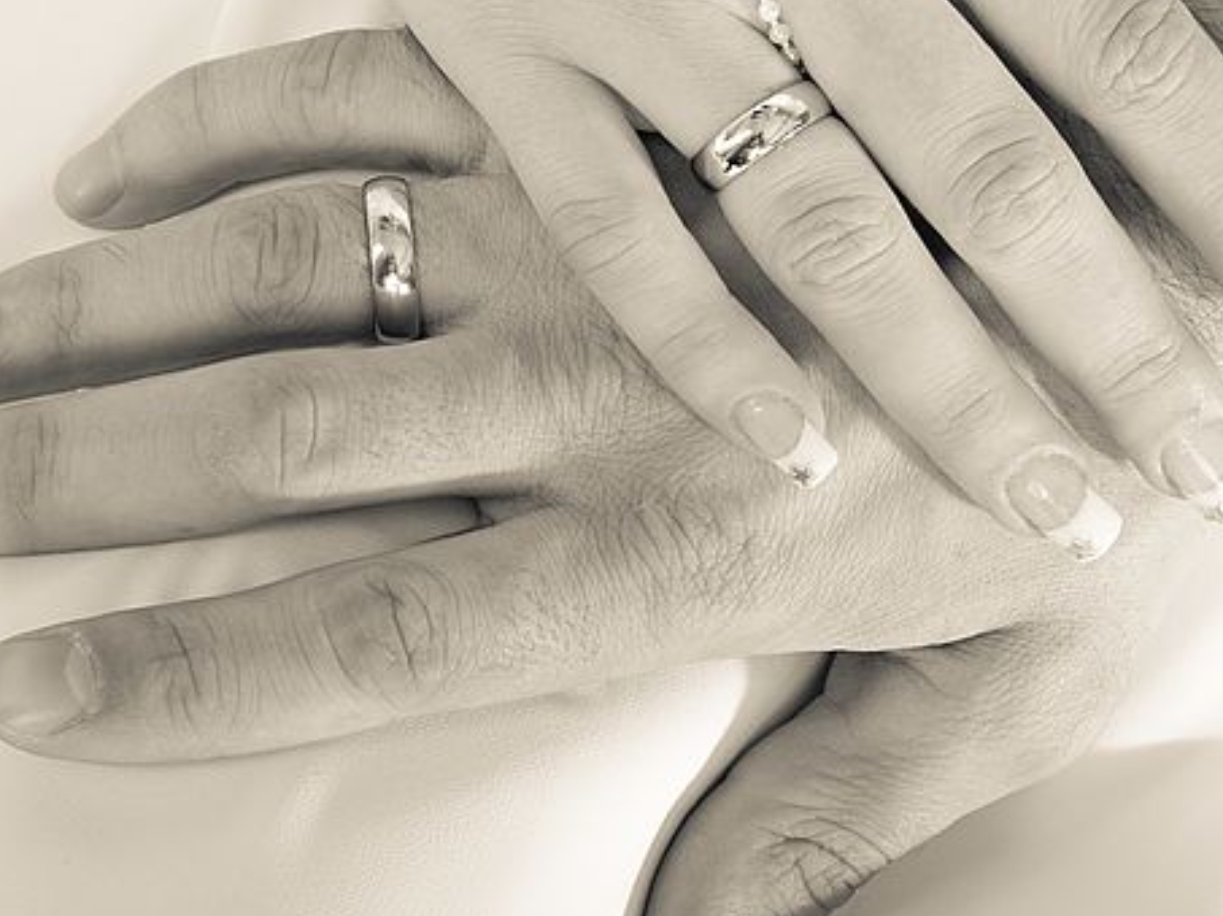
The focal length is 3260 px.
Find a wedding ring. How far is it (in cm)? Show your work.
Position in the image: (392, 260)
Edges: (384, 176), (400, 341)
Size in pixels = sqrt((400 - 384)**2 + (341 - 176)**2) = 166 px
True size ~ 2.2 cm
Depth = focal length * true size / size in pixels = 3260 * 2.2 / 166 = 43.2 cm
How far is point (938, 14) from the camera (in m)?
0.420
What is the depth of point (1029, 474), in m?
0.415
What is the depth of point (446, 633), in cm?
41.2
